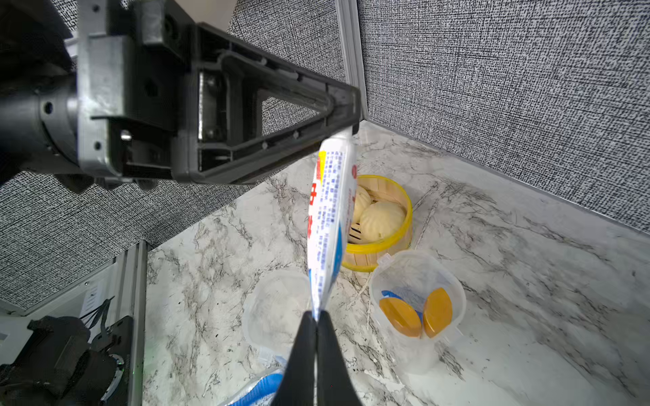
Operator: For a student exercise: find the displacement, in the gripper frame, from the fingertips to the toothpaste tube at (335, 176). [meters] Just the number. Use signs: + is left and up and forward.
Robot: -0.007, 0.051, 0.031
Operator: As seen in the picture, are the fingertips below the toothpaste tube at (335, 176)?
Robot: yes
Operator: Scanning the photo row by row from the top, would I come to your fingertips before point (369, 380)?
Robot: yes
